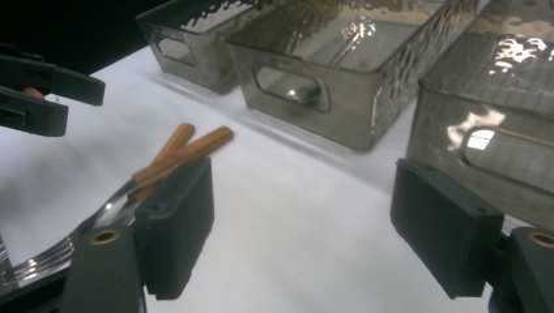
Of the spot at pixel (41, 264) and the spot at pixel (498, 97), the one farther from the camera is the spot at pixel (498, 97).
Of the spot at pixel (305, 214) and the spot at pixel (336, 158), the one farther from the camera is the spot at pixel (336, 158).
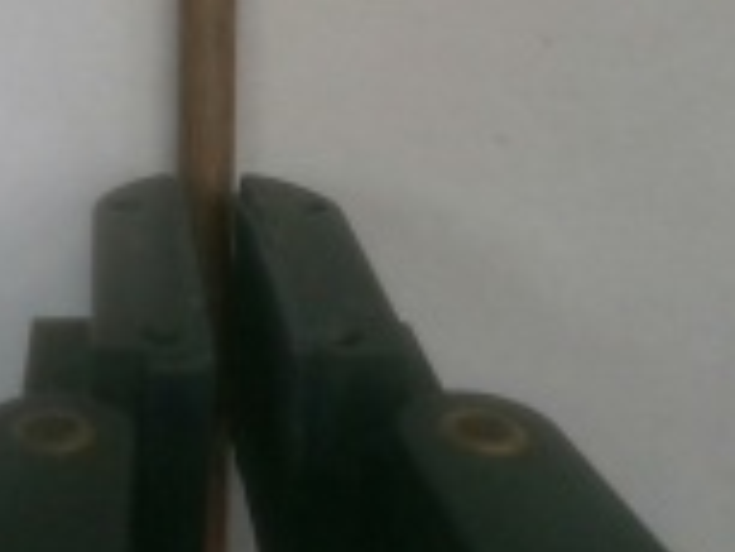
Of the spot at pixel (348, 540) and the spot at pixel (722, 487), the one farther from the camera is the spot at pixel (722, 487).
Of the spot at pixel (165, 448) and the spot at pixel (540, 367), the one farther from the camera is the spot at pixel (540, 367).
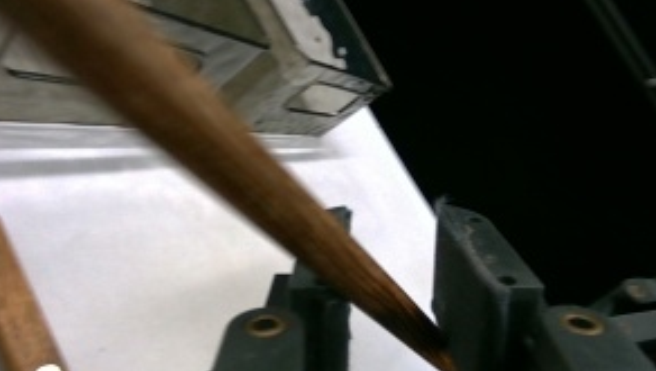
Of the spot at pixel (508, 203) and the spot at pixel (466, 246), the one farther from the camera is the spot at pixel (508, 203).
Of the spot at pixel (250, 356) and the spot at pixel (32, 268), the one farther from the camera is the spot at pixel (32, 268).
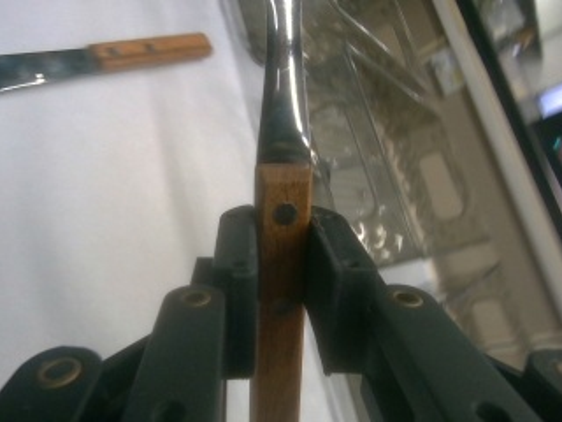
Of the spot at pixel (195, 159) and the spot at pixel (345, 257), the one farther from the camera is the spot at pixel (195, 159).
Of the spot at pixel (28, 273) and the spot at pixel (197, 102), the one farther from the camera is the spot at pixel (197, 102).
